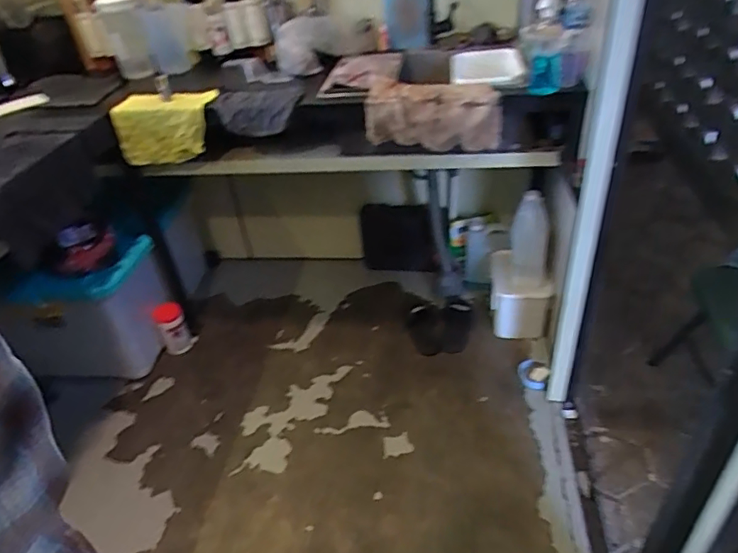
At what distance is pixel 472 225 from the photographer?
6.995 ft

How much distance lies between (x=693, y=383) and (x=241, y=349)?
1617 millimetres

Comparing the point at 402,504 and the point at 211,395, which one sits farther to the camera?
the point at 211,395

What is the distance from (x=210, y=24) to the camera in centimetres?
174.3

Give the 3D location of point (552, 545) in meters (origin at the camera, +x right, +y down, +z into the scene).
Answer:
(0.465, 0.683, 1.340)

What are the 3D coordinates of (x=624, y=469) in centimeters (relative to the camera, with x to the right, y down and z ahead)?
(77.7, 58.9, 160.9)

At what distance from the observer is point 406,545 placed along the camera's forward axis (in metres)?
1.368

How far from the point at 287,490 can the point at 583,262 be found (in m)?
1.086

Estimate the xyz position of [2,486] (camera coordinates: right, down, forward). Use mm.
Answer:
(-232, 133, 335)

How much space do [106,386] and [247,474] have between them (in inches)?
27.19

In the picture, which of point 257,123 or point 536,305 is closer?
point 257,123

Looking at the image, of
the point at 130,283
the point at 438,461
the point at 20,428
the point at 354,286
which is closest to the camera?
the point at 20,428

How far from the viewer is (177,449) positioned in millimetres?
1679

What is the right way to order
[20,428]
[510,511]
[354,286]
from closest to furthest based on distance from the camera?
[20,428] < [510,511] < [354,286]

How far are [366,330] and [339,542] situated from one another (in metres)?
0.804

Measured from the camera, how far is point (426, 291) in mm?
2283

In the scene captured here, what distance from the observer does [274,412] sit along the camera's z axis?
70.02 inches

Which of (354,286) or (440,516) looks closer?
(440,516)

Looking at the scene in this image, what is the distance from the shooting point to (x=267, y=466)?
1.615m

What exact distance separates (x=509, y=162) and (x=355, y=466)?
3.399 feet

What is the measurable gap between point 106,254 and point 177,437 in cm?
64.5

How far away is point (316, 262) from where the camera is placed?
8.202 feet

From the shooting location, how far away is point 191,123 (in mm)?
1538
